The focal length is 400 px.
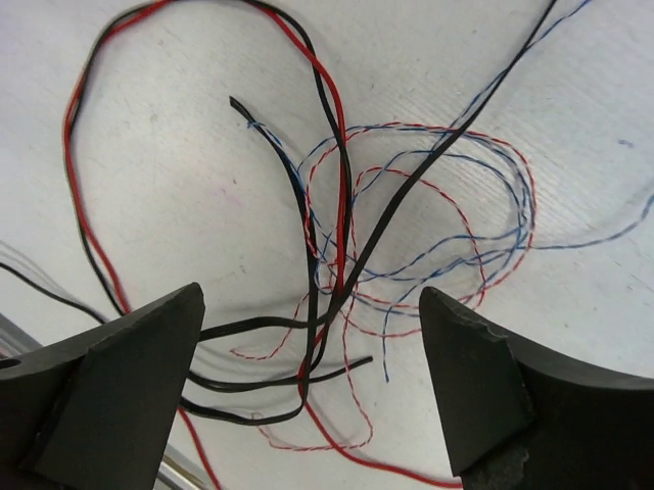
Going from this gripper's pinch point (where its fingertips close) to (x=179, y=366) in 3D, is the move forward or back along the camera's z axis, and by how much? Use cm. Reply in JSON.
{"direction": "back", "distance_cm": 2.5}

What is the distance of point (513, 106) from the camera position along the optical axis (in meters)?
0.211

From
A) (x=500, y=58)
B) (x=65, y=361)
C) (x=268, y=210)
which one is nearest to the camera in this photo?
(x=65, y=361)

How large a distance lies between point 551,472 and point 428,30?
0.700 feet

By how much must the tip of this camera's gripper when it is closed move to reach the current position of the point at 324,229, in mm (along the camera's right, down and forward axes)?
(5, -30, 96)

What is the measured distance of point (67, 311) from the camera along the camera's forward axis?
30.1 centimetres

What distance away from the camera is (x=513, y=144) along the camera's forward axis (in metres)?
0.215

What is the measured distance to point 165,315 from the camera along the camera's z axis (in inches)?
4.47

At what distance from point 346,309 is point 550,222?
12.7 centimetres

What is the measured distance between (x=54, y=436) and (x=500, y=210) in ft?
0.714

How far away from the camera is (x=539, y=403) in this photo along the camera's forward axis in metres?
0.066

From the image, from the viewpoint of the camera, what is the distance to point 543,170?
214mm

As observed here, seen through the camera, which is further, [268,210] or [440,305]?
[268,210]

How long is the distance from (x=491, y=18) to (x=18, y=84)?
0.302 m

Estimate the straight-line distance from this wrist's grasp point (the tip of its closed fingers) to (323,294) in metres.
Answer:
0.105

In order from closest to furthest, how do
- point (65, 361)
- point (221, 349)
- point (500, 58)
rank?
point (65, 361) → point (500, 58) → point (221, 349)

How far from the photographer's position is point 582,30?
0.198 meters

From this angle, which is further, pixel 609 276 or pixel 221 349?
pixel 221 349

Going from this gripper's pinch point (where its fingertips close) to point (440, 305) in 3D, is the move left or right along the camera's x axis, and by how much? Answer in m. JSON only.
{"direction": "right", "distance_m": 0.041}

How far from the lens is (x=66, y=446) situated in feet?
0.235

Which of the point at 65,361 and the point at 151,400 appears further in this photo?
the point at 151,400

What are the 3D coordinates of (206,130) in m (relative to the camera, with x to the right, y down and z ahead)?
(-0.075, -0.075, 0.249)

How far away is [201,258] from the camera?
267 millimetres

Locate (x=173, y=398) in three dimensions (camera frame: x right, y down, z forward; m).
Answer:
(-0.046, 0.044, 0.119)

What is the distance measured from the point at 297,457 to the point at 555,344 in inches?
7.38

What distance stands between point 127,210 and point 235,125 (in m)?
0.099

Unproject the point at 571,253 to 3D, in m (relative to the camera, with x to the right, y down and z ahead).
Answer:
(0.135, 0.001, 0.219)
